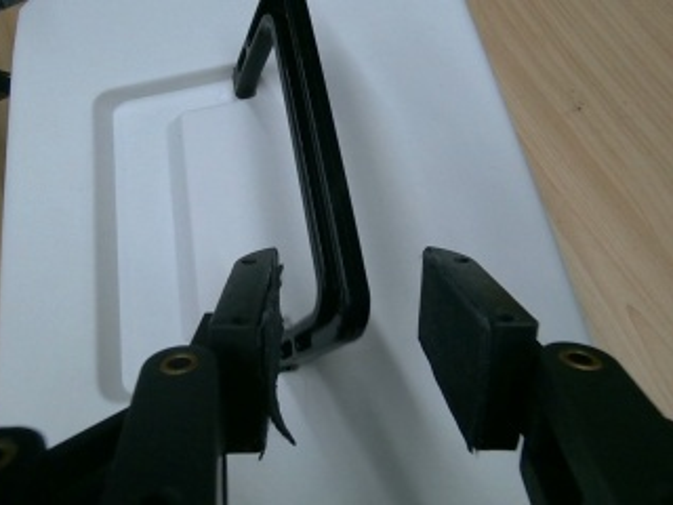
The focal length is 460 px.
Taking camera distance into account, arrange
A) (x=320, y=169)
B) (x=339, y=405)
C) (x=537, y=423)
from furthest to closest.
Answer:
(x=339, y=405) > (x=320, y=169) > (x=537, y=423)

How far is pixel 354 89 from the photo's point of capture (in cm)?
17.3

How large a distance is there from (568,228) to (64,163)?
27.6 cm

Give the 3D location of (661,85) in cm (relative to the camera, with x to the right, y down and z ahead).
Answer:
(21.9, -11.3, 31.9)

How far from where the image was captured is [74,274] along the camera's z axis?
15.3 centimetres

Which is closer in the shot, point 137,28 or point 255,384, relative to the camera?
point 255,384

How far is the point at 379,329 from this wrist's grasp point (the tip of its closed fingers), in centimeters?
3.2

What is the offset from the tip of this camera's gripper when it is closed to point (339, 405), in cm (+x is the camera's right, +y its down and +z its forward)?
(-0.2, 4.0, 2.6)

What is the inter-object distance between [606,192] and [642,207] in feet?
0.072

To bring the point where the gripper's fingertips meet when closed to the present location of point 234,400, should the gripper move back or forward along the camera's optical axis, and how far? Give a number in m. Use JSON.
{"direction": "back", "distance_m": 0.039}

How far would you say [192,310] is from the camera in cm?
15.0

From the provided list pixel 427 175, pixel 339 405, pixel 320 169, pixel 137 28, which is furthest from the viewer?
pixel 137 28

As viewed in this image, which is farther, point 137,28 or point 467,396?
point 137,28

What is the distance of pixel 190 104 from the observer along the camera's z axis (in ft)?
0.586

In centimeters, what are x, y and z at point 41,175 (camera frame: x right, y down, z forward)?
(-11.1, -2.9, 16.5)

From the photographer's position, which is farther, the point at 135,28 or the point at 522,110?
the point at 522,110

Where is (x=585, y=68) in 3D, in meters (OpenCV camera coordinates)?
(0.173, -0.128, 0.326)

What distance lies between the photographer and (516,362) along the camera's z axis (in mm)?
72

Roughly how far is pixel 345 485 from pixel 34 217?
140 mm

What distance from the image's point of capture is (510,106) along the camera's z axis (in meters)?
0.320

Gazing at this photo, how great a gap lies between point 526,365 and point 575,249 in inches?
9.58

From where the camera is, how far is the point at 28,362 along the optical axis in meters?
0.142

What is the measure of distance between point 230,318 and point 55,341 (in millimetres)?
106

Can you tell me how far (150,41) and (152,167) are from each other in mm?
57

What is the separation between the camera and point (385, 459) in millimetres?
133

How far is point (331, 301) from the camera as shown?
0.104m

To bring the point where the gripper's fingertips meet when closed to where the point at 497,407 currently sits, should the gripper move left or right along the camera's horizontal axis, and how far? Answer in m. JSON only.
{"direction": "right", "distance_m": 0.023}
